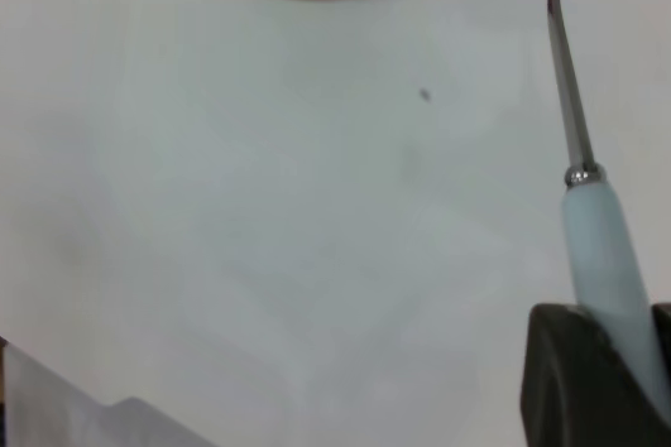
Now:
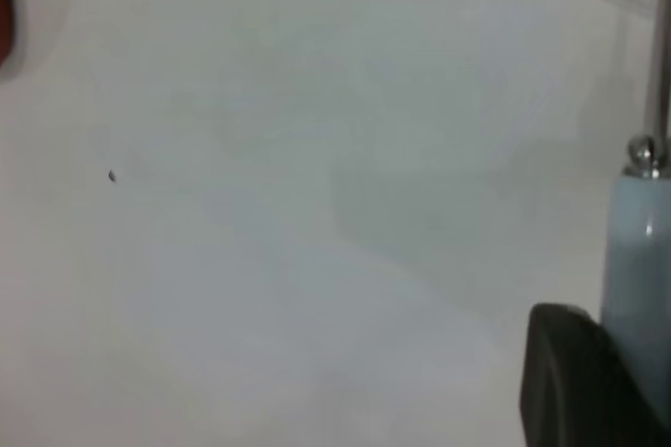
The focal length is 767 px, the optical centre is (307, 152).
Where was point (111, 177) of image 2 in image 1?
[424, 94]
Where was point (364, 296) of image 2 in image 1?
[652, 230]
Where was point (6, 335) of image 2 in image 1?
[187, 200]
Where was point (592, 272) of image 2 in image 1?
out of view
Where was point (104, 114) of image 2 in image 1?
[447, 43]
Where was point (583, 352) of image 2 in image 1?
on the gripper
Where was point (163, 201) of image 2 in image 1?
[471, 122]
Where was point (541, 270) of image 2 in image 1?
out of view
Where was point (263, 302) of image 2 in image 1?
[537, 218]
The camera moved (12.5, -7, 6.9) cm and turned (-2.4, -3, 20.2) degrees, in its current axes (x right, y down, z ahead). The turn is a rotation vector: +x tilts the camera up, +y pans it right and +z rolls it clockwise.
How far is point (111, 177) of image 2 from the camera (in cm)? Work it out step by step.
Same point in image 1: (424, 94)
Lens distortion: small
Corrected for the turn = (424, 94) rotated by (2.4, 3, -20.2) degrees = (432, 17)
Disparity in x = 432 - 111 = 321 px
Pixels from centre = 432 - 307 = 125 px
Depth = (focal length * move right - pixels from centre * move ahead) / disparity = (767 * 12.5 - 125 * 6.9) / 321 = (9587.5 - 862.5) / 321 = 8725 / 321 = 27.2 cm
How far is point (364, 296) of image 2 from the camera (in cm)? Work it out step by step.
Same point in image 1: (652, 230)
Lens distortion: small
Corrected for the turn = (652, 230) rotated by (2.4, 3, -20.2) degrees = (701, 66)
Disparity in x = 701 - 364 = 337 px
Pixels from centre = 701 - 307 = 394 px
Depth = (focal length * move right - pixels from centre * move ahead) / disparity = (767 * 12.5 - 394 * 6.9) / 337 = (9587.5 - 2718.6) / 337 = 6868.9 / 337 = 20.4 cm
